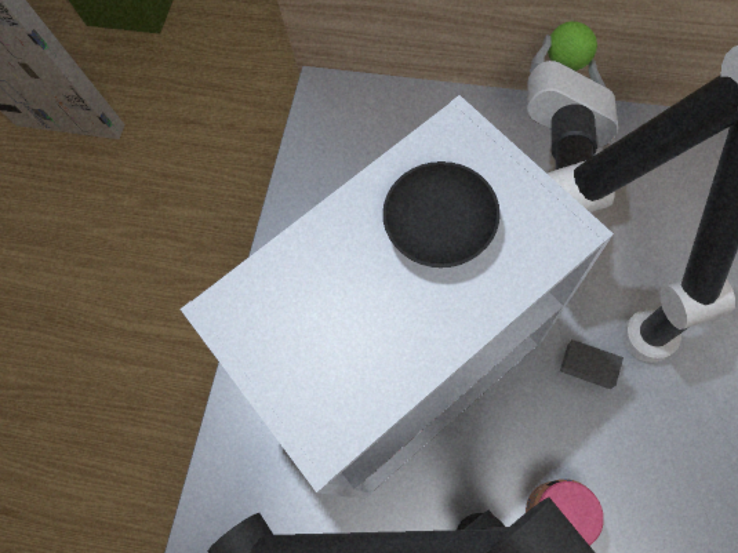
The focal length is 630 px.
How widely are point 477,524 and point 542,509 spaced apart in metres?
0.36

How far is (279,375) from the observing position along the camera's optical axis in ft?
1.81

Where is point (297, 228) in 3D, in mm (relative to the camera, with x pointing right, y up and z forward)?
(-68, 46, 599)

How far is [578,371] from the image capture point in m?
0.89

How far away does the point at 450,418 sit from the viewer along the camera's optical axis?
0.90m

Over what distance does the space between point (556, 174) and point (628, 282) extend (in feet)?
1.19

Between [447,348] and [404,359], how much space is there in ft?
0.12

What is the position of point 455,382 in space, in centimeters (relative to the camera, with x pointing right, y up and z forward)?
(10.0, -12.2, 72.8)

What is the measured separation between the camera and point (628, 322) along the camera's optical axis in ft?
3.00

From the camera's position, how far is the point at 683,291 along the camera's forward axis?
2.403 feet

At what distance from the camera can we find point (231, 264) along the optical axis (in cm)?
198.2

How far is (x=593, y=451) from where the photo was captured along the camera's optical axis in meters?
0.88

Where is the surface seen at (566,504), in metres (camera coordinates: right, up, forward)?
(0.239, -0.276, 0.772)

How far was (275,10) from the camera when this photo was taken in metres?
2.32

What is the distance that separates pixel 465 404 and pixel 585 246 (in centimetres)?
40.5

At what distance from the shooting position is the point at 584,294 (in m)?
0.96

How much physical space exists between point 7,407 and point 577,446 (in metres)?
1.69
